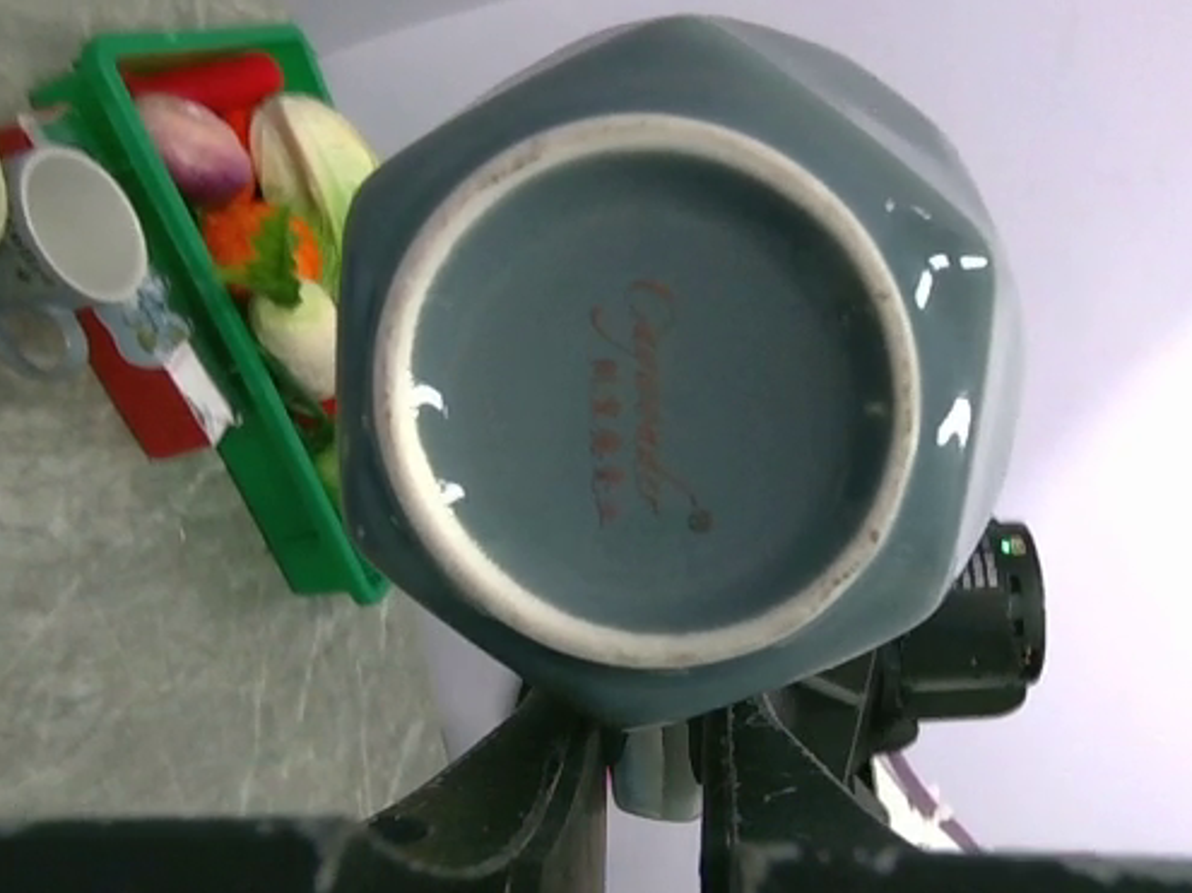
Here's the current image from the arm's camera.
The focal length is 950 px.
1. need width of the grey-blue mug at (685, 347)
Answer in a sentence.
Width-wise, the grey-blue mug at (685, 347) comes in at 68 mm.
2. How far from the camera would you say the grey-blue mug at (685, 347) is? Answer in a sentence.
Along the camera's viewing axis, the grey-blue mug at (685, 347) is 88 mm out.
